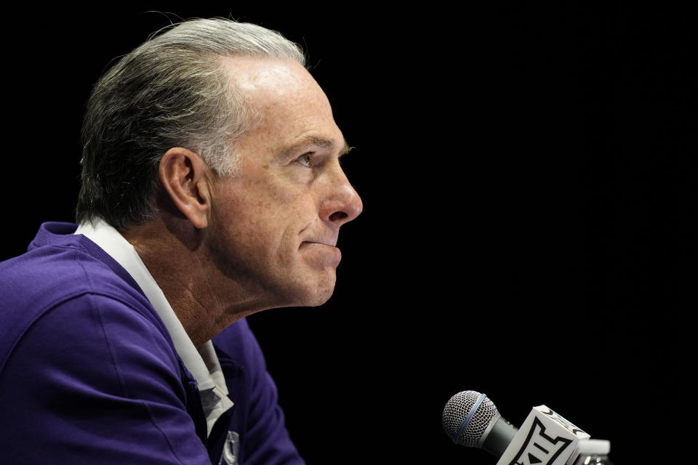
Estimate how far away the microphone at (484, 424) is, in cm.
358.6
